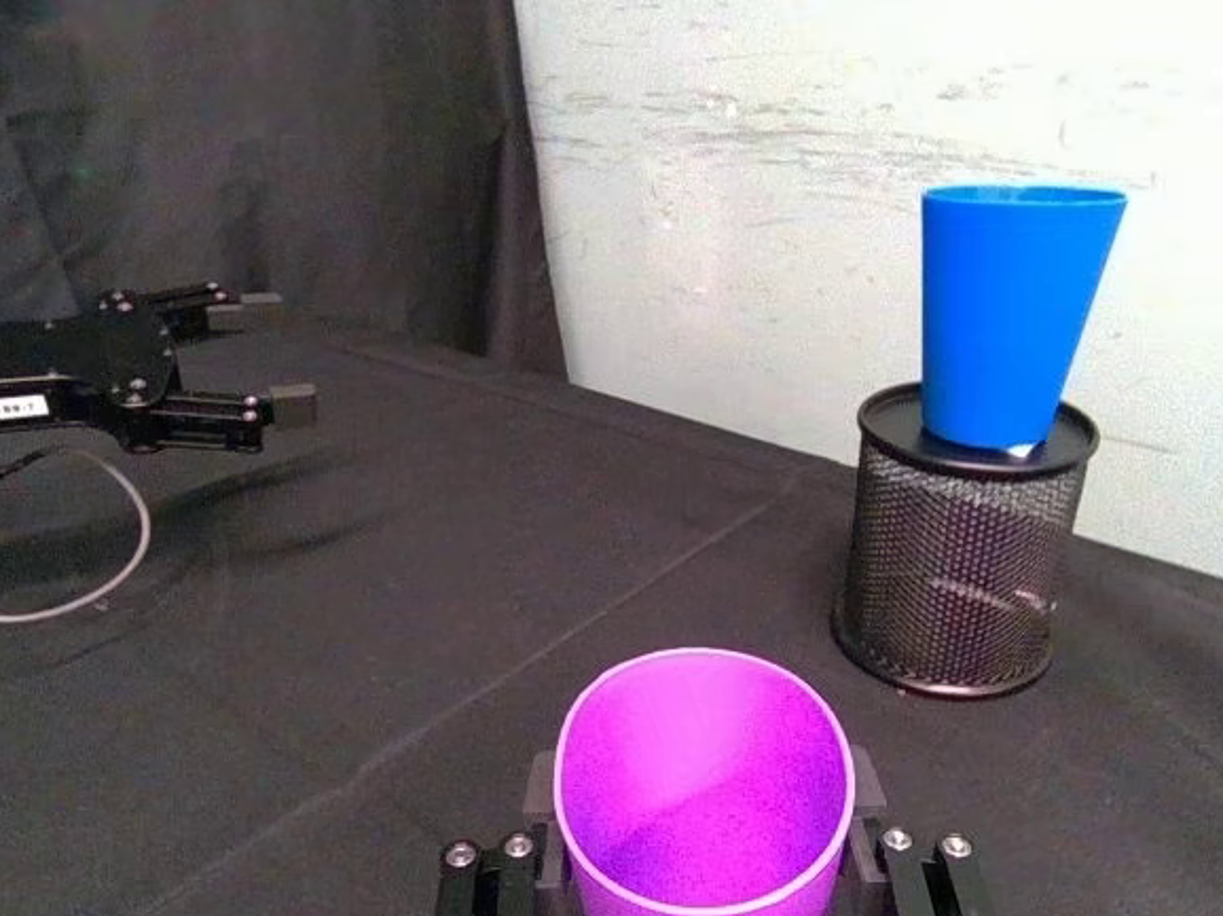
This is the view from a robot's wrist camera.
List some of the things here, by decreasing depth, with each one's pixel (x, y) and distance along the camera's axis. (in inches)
black mesh pen holder: [955, 557]; 11.5 in
blue cup: [1012, 273]; 10.1 in

